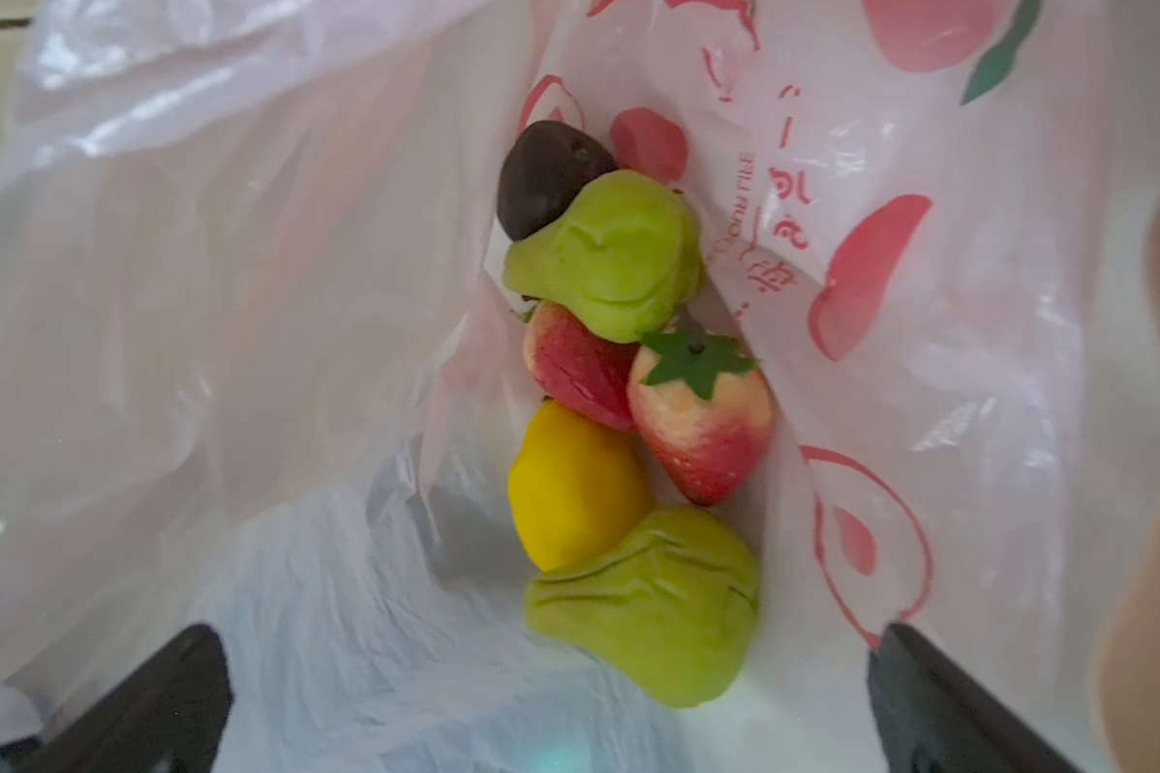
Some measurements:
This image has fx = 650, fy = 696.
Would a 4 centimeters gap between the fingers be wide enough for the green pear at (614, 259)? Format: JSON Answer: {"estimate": false}
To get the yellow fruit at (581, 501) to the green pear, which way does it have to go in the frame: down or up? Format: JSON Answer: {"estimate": "up"}
